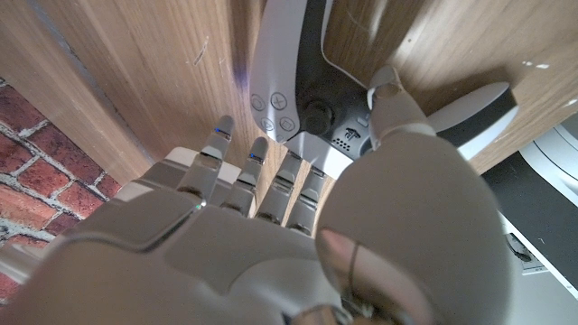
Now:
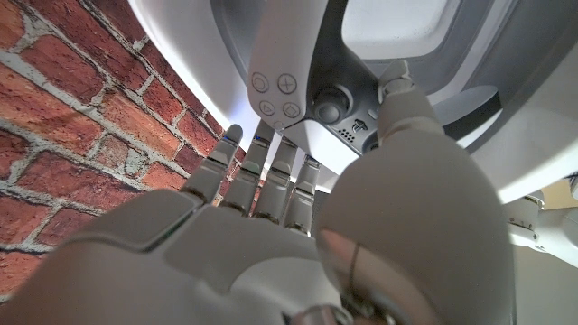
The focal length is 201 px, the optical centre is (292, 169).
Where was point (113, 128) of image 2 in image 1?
out of view
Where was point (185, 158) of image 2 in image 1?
[60, 224]
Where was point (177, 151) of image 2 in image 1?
[51, 219]
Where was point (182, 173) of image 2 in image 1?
[52, 240]
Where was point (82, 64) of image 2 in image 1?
out of view
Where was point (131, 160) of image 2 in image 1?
out of view
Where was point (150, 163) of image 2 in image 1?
[7, 237]
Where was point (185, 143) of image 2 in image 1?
[64, 211]
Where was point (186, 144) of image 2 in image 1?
[65, 212]
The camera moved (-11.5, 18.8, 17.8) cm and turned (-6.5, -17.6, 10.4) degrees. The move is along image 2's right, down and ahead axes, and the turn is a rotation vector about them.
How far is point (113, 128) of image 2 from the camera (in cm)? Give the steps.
In image 1: out of view, so can't triangulate
Depth ≈ 38.0 cm
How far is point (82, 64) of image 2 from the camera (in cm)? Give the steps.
In image 1: out of view, so can't triangulate
Depth ≈ 33.1 cm
